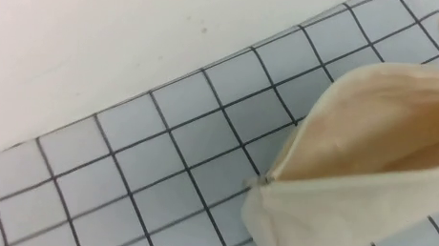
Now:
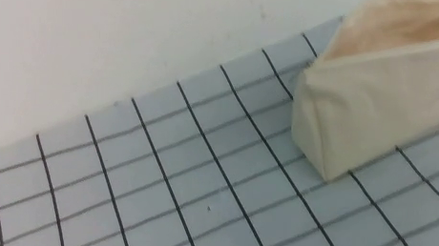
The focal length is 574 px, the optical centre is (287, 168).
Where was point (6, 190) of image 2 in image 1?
out of view
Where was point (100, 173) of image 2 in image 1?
out of view
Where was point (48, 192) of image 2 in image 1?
out of view
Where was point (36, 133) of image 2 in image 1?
out of view
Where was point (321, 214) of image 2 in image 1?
out of view
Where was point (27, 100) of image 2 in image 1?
out of view
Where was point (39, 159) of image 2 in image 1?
out of view
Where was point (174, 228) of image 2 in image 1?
out of view
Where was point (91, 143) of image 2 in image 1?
out of view
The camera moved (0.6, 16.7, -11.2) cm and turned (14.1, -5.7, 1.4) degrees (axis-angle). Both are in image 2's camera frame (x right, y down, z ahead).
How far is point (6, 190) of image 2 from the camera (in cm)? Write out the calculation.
In image 1: out of view, so can't triangulate
Estimated depth ≈ 53.8 cm
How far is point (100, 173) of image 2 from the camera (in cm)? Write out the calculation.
In image 1: out of view, so can't triangulate
Estimated depth ≈ 53.9 cm
